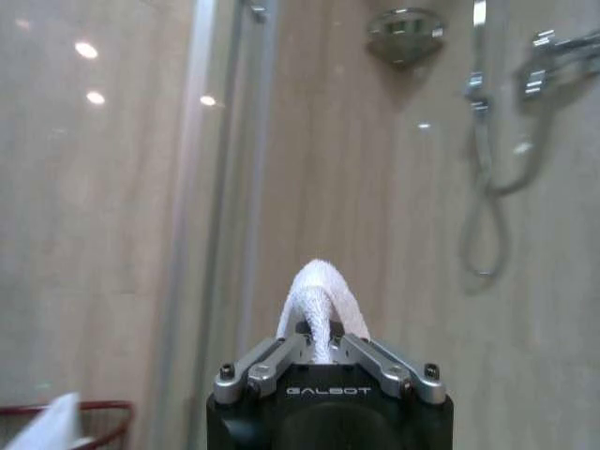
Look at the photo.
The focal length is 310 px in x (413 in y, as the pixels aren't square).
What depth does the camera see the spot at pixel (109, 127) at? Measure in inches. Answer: 28
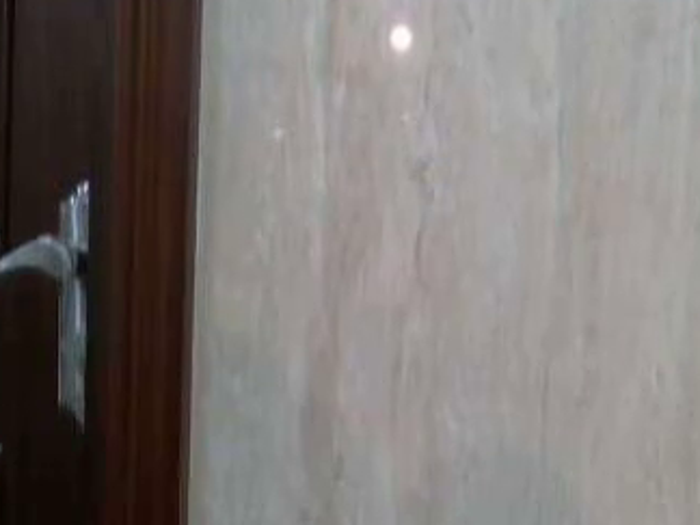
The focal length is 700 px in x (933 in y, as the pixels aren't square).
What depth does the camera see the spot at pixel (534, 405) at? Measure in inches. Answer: 18
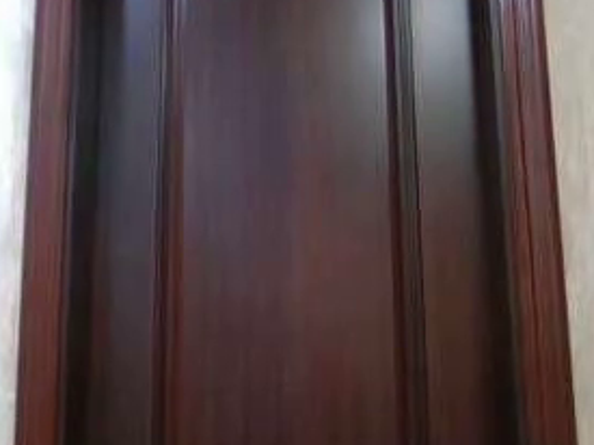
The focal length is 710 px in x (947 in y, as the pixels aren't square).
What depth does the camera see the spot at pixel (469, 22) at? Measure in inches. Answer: 51
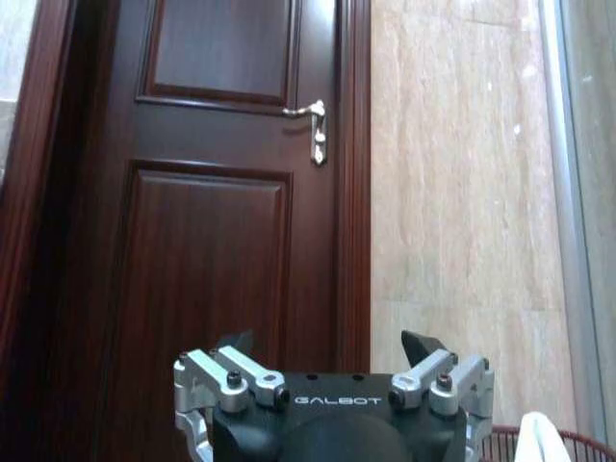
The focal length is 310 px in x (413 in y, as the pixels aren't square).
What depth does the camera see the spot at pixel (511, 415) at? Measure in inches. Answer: 28
